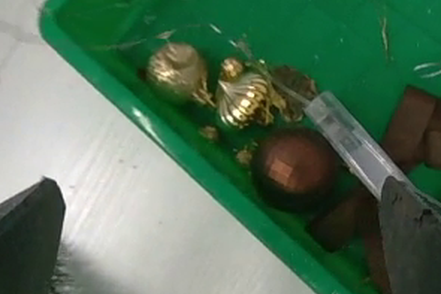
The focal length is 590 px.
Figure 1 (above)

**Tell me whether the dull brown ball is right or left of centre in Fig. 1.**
Right.

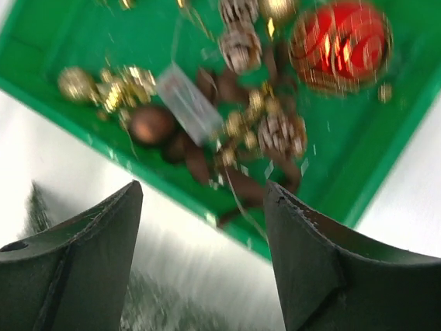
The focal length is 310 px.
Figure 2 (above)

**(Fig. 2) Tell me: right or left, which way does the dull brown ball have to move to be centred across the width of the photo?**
Right.

